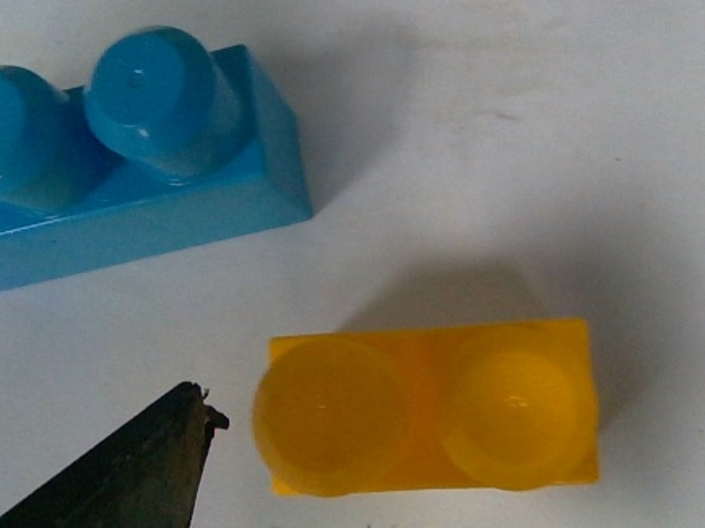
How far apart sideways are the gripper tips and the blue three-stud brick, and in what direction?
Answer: 3.0 inches left, more or less.
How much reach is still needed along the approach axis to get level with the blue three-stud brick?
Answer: 2.0 inches ahead.
